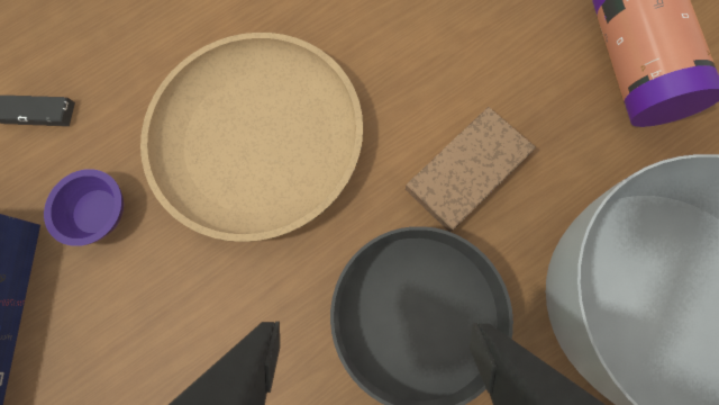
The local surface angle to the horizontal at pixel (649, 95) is 60 deg.
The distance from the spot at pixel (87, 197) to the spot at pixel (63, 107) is 69 mm.
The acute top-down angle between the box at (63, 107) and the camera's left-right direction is 4 deg.
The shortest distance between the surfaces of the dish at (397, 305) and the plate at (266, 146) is 34 mm.
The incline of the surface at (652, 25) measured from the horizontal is 31 deg.
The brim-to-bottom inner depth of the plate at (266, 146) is 16 mm.
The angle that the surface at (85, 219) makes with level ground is 0 deg.
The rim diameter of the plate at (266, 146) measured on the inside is 139 mm.
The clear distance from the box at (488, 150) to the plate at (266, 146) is 34 mm.
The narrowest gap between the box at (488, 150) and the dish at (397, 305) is 6 mm.
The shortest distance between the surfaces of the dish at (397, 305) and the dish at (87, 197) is 148 mm.
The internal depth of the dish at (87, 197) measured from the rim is 13 mm.
